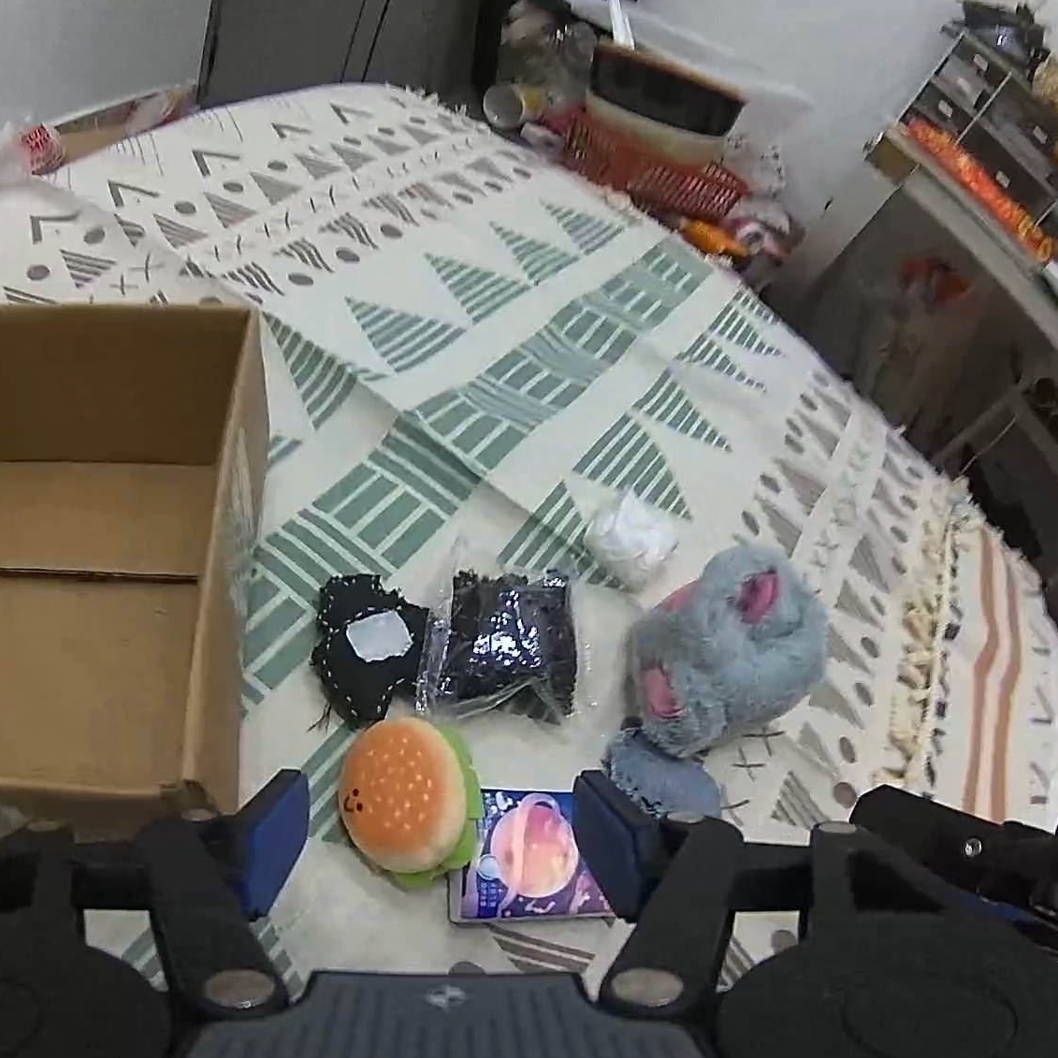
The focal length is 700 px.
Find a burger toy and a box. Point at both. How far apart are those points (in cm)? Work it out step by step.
Burger toy: at (406, 798), depth ≈ 23.8 cm
Box: at (7, 633), depth ≈ 25.5 cm
Difference across the image ≈ 18.2 cm
Depth difference = 25.5 − 23.8 = 1.7 cm
Total distance = √(difference across the image² + depth difference²) = √(18.2² + 1.7²) = 18.3 cm
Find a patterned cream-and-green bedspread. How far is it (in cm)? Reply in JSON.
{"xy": [489, 351], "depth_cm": 41.7}
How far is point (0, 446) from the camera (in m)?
0.288
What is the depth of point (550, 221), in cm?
51.7
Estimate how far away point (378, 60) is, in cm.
102.5
